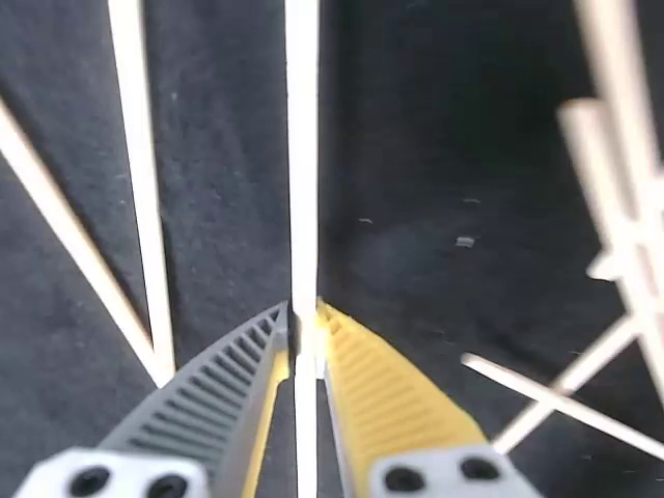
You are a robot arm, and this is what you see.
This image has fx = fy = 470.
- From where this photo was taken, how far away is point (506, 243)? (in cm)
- 14.4 cm.
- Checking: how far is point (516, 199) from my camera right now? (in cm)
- 13.5 cm.
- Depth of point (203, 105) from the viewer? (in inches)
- 4.4 in.
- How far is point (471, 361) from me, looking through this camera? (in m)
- 0.173 m.
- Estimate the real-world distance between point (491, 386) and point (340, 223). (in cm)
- 9.7 cm.
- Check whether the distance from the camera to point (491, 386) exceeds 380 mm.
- No.
